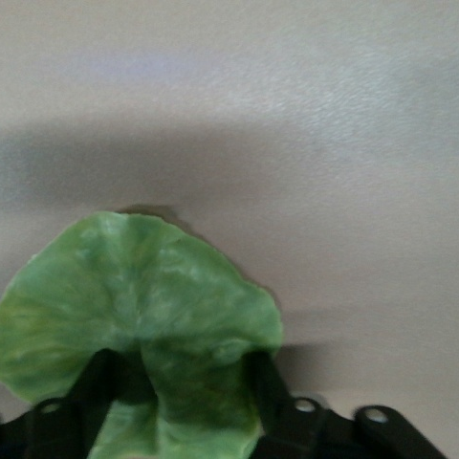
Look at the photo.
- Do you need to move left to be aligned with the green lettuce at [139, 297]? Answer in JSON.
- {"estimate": true}
